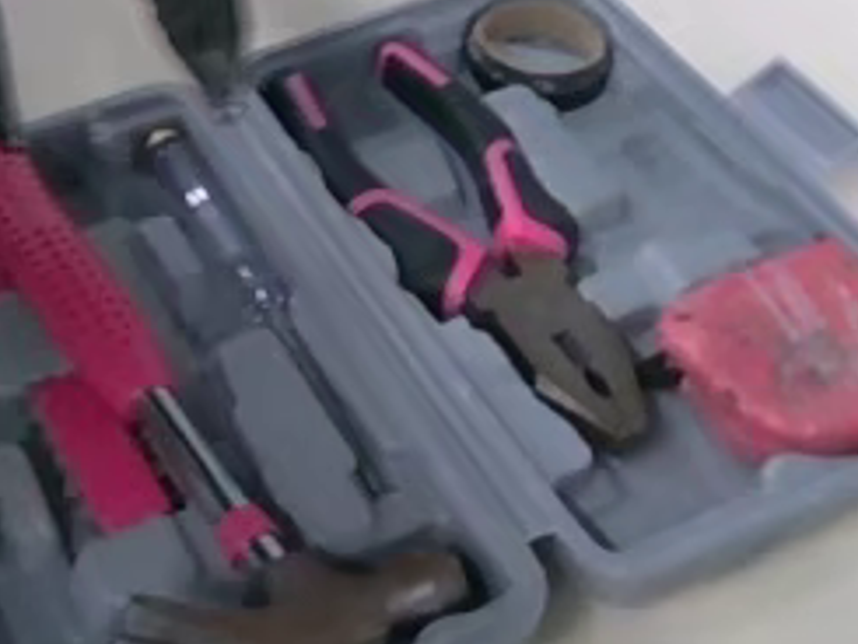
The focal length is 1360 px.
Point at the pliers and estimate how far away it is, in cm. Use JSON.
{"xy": [492, 267], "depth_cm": 33.6}
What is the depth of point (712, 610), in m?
0.291
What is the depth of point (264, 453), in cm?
30.6
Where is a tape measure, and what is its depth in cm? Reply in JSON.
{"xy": [793, 348], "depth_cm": 31.1}
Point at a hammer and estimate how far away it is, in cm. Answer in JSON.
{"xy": [61, 278], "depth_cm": 33.4}
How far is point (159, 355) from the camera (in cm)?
32.1
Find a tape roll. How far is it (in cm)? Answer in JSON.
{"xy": [541, 40], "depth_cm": 39.3}
